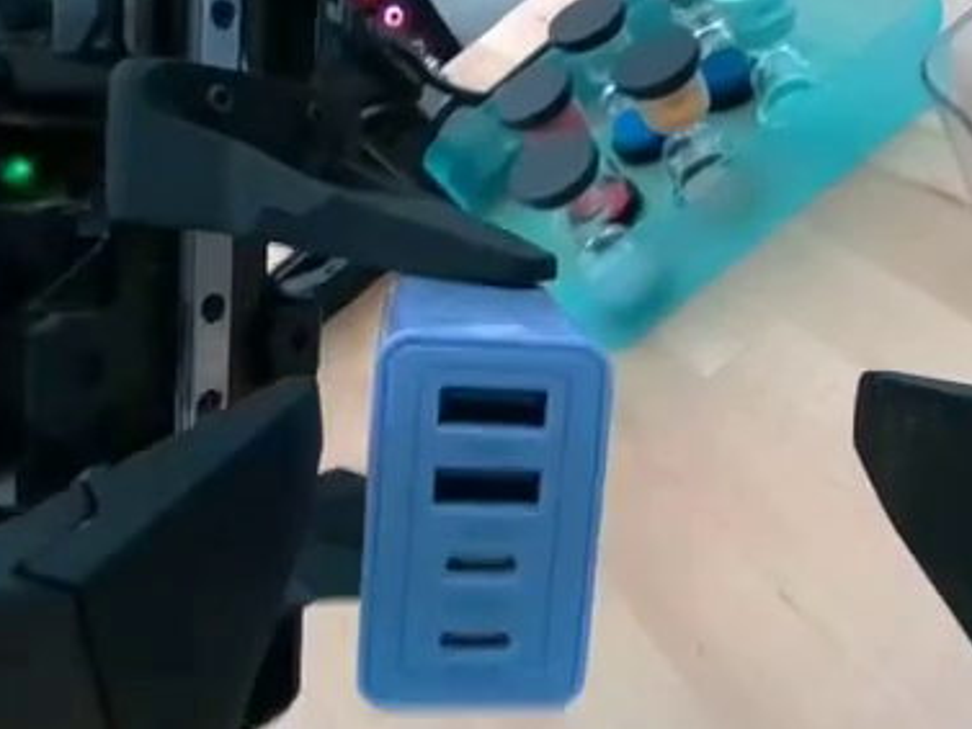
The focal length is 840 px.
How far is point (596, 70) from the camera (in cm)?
46.6
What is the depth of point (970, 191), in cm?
39.7
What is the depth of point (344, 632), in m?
0.409
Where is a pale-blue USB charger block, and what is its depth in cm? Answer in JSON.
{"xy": [486, 488], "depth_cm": 9.8}
